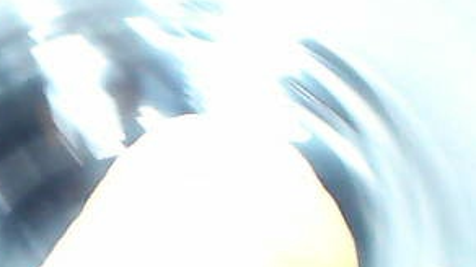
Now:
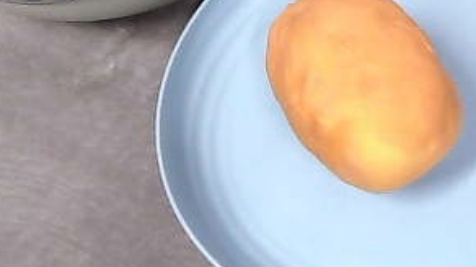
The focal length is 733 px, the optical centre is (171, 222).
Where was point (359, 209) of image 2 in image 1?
out of view
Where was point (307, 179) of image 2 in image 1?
out of view
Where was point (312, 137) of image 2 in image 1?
out of view
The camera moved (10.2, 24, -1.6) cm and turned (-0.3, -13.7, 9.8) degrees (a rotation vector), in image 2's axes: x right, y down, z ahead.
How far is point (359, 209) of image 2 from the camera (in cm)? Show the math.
Same point in image 1: out of view, so can't triangulate
Depth: about 30.6 cm
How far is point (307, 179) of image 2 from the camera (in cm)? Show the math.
Same point in image 1: out of view, so can't triangulate
Depth: about 31.7 cm
